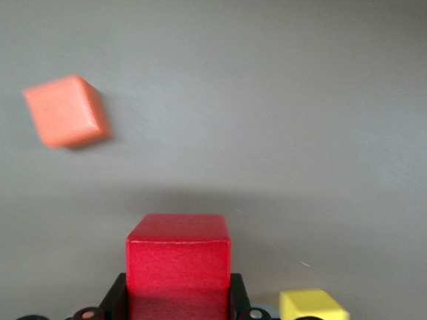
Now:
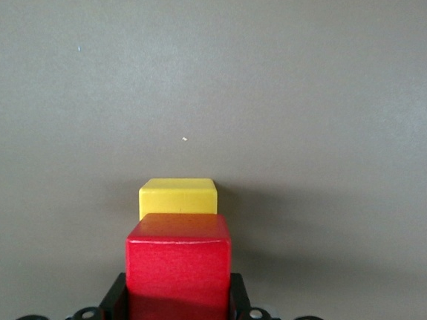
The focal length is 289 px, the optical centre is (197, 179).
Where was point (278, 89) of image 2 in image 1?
[371, 229]
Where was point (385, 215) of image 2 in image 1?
out of view
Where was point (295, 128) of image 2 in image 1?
[381, 252]
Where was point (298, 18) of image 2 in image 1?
[382, 186]
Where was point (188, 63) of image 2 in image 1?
[315, 216]
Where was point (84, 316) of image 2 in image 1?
on the gripper
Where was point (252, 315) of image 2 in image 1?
on the gripper
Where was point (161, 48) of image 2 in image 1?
[297, 207]
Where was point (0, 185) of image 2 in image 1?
hidden
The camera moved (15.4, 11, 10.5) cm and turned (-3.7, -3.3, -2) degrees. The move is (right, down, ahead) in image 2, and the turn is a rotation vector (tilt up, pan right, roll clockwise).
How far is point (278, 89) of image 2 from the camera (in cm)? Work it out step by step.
Match in image 1: (371, 229)
Lens distortion: small
Corrected for the turn = (371, 229) rotated by (3.7, 3.3, 2) degrees = (391, 218)
Disparity in y = 218 − 89 = 129 px
Pixels from centre = 218 − 179 = 39 px
Depth = (focal length × move down − pixels from centre × move ahead) / disparity = (289 × 11 − 39 × 10.5) / 129 = (3179 − 409.5) / 129 = 2769.5 / 129 = 21.5 cm
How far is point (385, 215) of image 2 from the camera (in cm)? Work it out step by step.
Match in image 1: out of view, so can't triangulate
Estimated depth ≈ 22.7 cm
